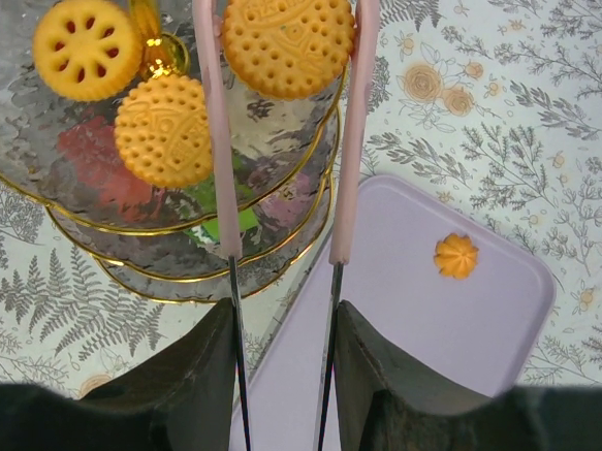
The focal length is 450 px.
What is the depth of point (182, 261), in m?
0.274
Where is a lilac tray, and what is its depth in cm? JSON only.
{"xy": [465, 324], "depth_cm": 42.7}
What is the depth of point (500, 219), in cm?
44.1
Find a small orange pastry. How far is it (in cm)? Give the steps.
Position in the image: (455, 258)
Edges: (436, 252), (477, 261)
Span in pixels = √((477 − 436)² + (261 − 252)²) = 42 px
Actual span ≈ 3.9 cm
Distance = focal length × actual span ÷ span in pixels = 450 × 3.9 ÷ 42 = 41.8 cm
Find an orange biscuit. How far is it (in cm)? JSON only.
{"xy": [160, 123], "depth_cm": 16.2}
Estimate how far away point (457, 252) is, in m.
0.421
